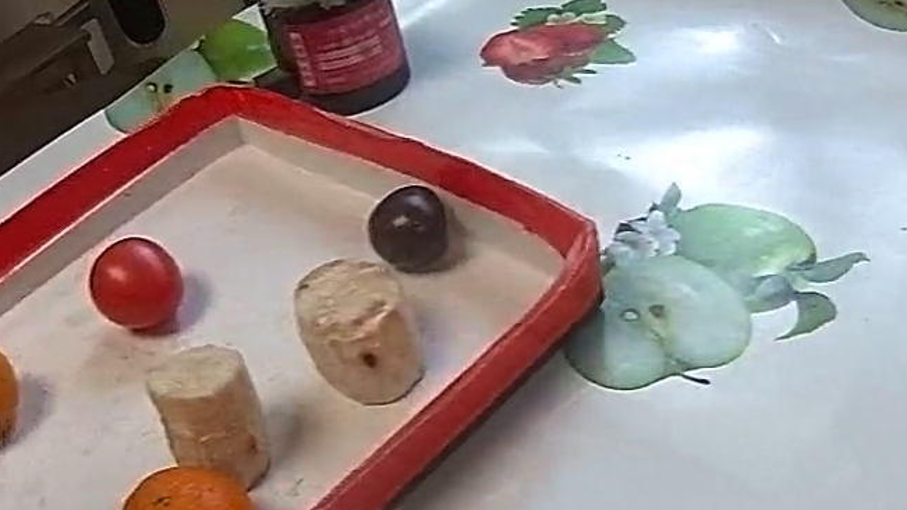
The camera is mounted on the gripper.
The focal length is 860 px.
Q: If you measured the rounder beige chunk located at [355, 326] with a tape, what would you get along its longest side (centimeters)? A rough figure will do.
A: 4 cm.
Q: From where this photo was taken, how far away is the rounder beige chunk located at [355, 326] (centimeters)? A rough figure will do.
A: 23 cm.
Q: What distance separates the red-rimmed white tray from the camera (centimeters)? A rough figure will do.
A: 35 cm.
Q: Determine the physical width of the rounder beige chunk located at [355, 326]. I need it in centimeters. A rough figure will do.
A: 3 cm.
